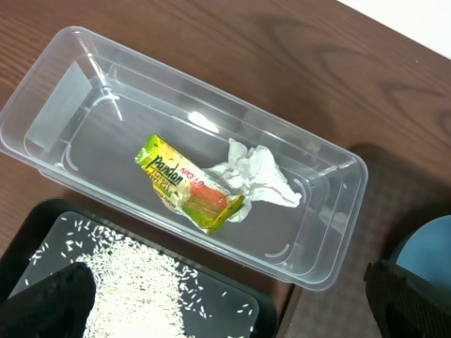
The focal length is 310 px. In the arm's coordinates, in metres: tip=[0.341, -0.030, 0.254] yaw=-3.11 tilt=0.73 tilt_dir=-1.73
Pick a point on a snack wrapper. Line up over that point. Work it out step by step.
Snack wrapper: pixel (193, 195)
Going straight down, the gripper lands at: (188, 257)
Offset right in the image ≈ 0.002 m
Offset up in the image ≈ 0.066 m
Image right, in the arm's axes = (cos(yaw), sin(yaw)) = (cos(-3.11), sin(-3.11)) = (-1.000, -0.032)
Image up, in the arm's axes = (-sin(yaw), cos(yaw)) = (0.032, -1.000)
Move = offset right × image right + offset up × image up = 0.002 × (-1.000, -0.032) + 0.066 × (0.032, -1.000) = (0.000, -0.066) m
New position = tip + move = (0.341, -0.030) + (0.000, -0.066) = (0.341, -0.096) m
Length of the move = √(0.000² + (-0.066)²) = 0.066 m
Already lined up (within 0.02 m)? 0.066 ≥ 0.02, so no
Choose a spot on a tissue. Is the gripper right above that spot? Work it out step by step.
Tissue: pixel (249, 173)
Going straight down, the gripper lands at: (188, 257)
Offset right in the image ≈ 0.062 m
Offset up in the image ≈ 0.092 m
Image right, in the arm's axes = (cos(yaw), sin(yaw)) = (cos(-3.11), sin(-3.11)) = (-1.000, -0.032)
Image up, in the arm's axes = (-sin(yaw), cos(yaw)) = (0.032, -1.000)
Move = offset right × image right + offset up × image up = 0.062 × (-1.000, -0.032) + 0.092 × (0.032, -1.000) = (-0.059, -0.094) m
New position = tip + move = (0.341, -0.030) + (-0.059, -0.094) = (0.282, -0.124) m
Length of the move = √((-0.059)² + (-0.094)²) = 0.111 m
Lined up (within 0.02 m)? 0.111 ≥ 0.02, so no
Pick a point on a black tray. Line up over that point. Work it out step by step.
Black tray: pixel (54, 211)
Going straight down, the gripper lands at: (188, 257)
Offset right in the image ≈ -0.148 m
Offset up in the image ≈ 0.047 m
Image right, in the arm's axes = (cos(yaw), sin(yaw)) = (cos(-3.11), sin(-3.11)) = (-1.000, -0.032)
Image up, in the arm's axes = (-sin(yaw), cos(yaw)) = (0.032, -1.000)
Move = offset right × image right + offset up × image up = -0.148 × (-1.000, -0.032) + 0.047 × (0.032, -1.000) = (0.150, -0.042) m
New position = tip + move = (0.341, -0.030) + (0.150, -0.042) = (0.491, -0.072) m
Length of the move = √(0.150² + (-0.042)²) = 0.156 m
Already lined up (within 0.02 m)? 0.156 ≥ 0.02, so no
